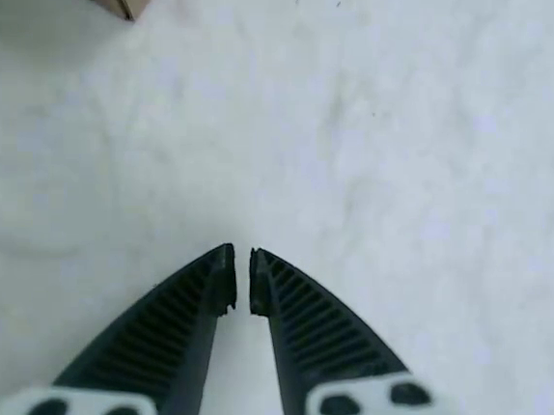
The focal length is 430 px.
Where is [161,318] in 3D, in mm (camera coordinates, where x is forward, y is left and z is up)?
(103, 27, -26)

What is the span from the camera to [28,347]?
5.50 inches

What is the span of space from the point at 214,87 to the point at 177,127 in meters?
0.02

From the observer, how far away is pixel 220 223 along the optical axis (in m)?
0.15

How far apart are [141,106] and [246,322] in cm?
8.2

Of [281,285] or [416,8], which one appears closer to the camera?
[281,285]

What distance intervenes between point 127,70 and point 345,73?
7.6 cm

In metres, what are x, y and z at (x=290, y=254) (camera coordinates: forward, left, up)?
(0.149, -0.004, -0.016)

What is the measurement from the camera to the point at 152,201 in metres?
0.15

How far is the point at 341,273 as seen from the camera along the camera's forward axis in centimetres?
14.9

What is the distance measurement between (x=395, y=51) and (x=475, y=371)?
116 mm

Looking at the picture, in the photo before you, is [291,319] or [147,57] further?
[147,57]

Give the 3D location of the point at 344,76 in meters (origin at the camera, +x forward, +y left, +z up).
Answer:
(0.156, -0.024, 0.047)

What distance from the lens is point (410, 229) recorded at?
0.15m

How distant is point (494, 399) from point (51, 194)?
0.542 ft

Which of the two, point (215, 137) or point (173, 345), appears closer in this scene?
point (173, 345)

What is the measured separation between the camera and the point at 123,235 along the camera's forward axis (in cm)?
14.5

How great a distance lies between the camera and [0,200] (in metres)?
0.14

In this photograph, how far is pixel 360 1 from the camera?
6.30 inches

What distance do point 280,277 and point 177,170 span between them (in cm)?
5.6

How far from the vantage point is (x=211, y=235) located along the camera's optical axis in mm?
147
